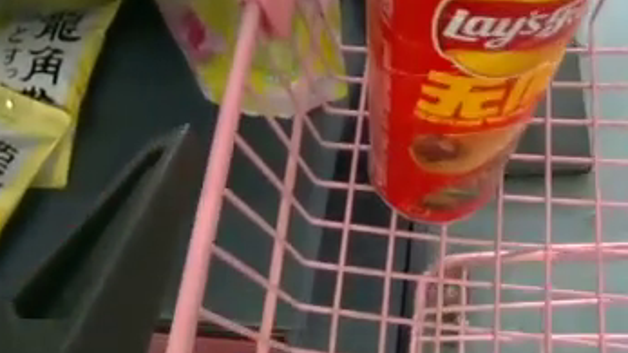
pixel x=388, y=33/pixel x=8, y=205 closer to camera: Pixel x=388, y=33
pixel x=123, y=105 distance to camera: 49.5 cm
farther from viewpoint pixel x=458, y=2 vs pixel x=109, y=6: Pixel x=109, y=6
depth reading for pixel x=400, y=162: 23.5 cm
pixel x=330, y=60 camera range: 41.1 cm
